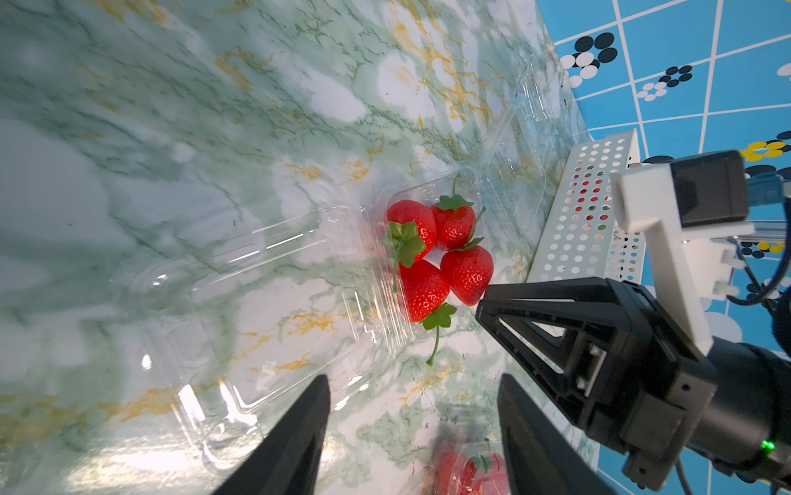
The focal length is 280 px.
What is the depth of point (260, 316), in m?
0.146
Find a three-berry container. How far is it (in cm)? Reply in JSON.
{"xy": [276, 305], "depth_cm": 15.1}
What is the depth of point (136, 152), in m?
0.114
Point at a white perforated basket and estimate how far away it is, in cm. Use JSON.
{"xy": [583, 246], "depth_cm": 33.4}
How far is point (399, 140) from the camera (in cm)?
20.7
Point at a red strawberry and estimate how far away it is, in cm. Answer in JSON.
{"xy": [468, 267], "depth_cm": 19.6}
